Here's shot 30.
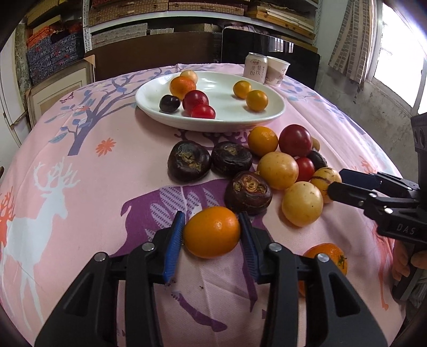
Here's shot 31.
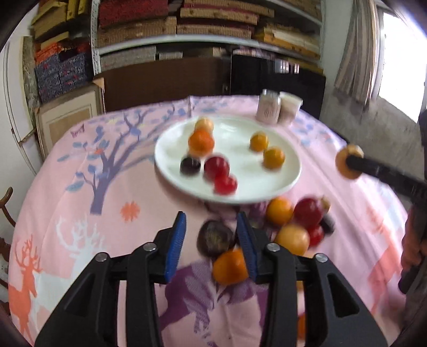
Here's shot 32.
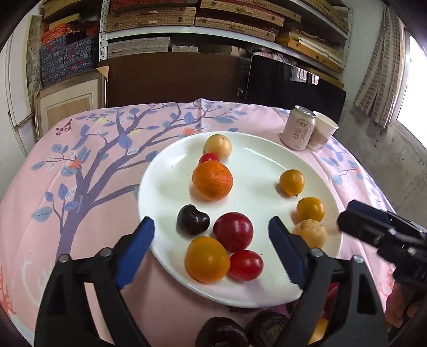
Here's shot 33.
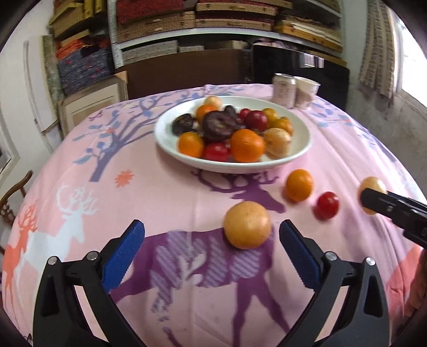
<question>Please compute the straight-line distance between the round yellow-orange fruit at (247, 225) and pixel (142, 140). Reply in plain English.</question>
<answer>Close to 24.0 cm.</answer>
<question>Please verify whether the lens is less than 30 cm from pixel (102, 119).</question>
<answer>nope</answer>
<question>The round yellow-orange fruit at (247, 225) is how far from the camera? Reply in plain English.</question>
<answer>It's 12.5 cm away.</answer>
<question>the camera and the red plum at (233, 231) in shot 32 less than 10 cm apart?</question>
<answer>nope</answer>
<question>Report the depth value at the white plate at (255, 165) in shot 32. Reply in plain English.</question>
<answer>25.8 cm from the camera.</answer>
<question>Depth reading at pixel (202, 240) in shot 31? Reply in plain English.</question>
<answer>About 16.8 cm from the camera.</answer>
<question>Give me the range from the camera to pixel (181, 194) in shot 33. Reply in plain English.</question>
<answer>18.8 cm, roughly.</answer>
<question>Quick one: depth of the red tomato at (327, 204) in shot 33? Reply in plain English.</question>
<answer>14.1 cm.</answer>
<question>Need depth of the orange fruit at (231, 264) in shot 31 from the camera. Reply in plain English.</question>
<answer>Maybe 13.6 cm.</answer>
